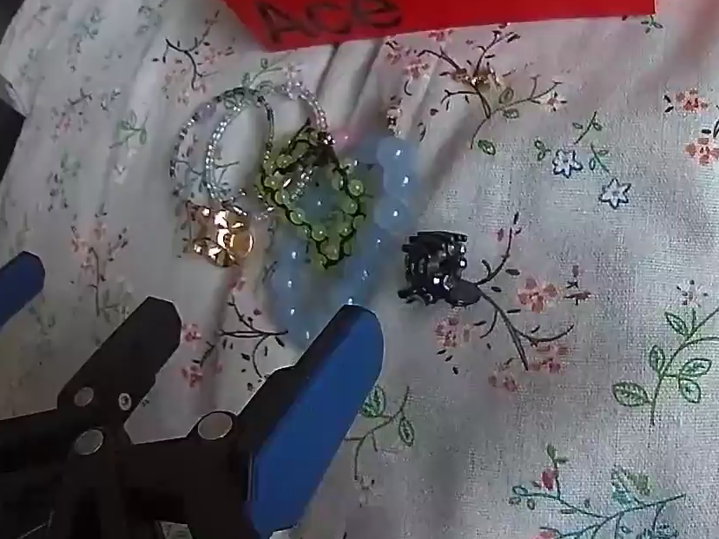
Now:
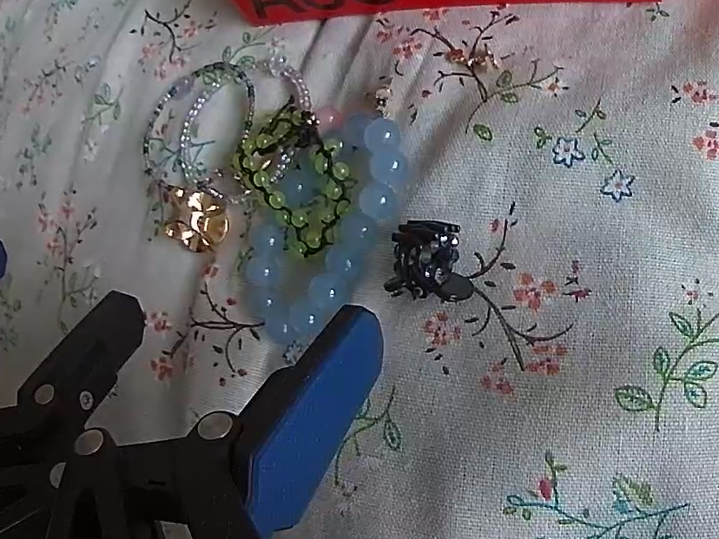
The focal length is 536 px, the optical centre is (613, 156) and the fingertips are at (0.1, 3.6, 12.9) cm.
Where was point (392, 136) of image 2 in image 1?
[402, 153]
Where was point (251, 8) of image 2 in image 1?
[267, 35]
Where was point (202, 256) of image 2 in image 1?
[229, 270]
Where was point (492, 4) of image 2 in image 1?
[494, 24]
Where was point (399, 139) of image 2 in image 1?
[409, 156]
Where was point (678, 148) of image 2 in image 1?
[672, 156]
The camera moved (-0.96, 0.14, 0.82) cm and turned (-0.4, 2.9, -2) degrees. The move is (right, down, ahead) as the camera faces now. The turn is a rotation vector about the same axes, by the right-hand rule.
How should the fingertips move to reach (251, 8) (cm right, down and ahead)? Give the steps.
Same point in image 1: (267, 35)
Lens distortion: too large to triangulate
Estimated depth ~ 18.0 cm
Right of the camera ~ -15.1 cm
Down from the camera ~ -6.2 cm
From the fingertips = (right, down, depth) - fingertips = (-15.1, -6.2, 18.0) - (0.1, 3.6, 12.9) = (-15.2, -9.8, 5.1) cm
Between the fingers? no
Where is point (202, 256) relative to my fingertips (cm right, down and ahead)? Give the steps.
Same point in image 1: (229, 270)
Lens distortion: too large to triangulate
Estimated depth ~ 15.0 cm
Right of the camera ~ -15.0 cm
Down from the camera ~ 3.6 cm
From the fingertips = (right, down, depth) - fingertips = (-15.0, 3.6, 15.0) - (0.1, 3.6, 12.9) = (-15.1, 0.0, 2.1) cm
Between the fingers? no
